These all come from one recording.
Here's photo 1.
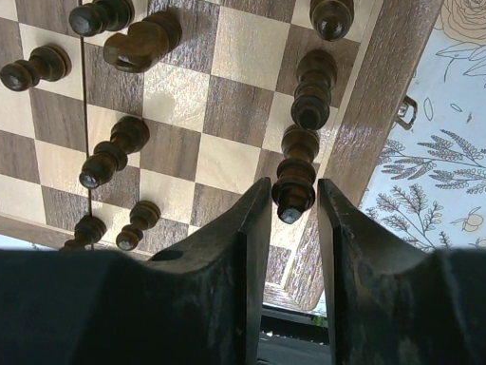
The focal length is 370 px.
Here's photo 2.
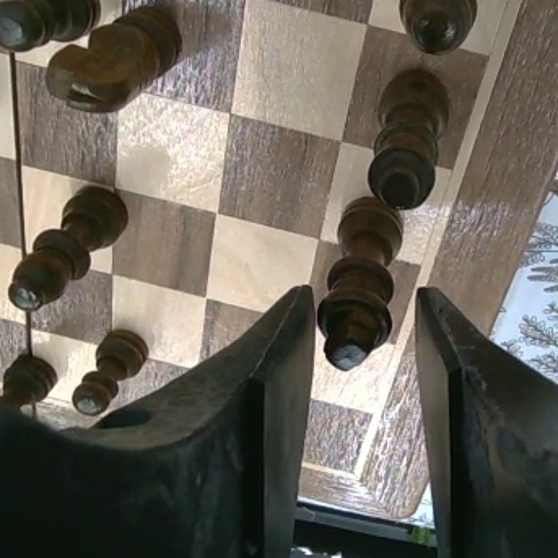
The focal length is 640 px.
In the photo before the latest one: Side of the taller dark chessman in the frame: left.
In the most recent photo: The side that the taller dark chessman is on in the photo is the left.
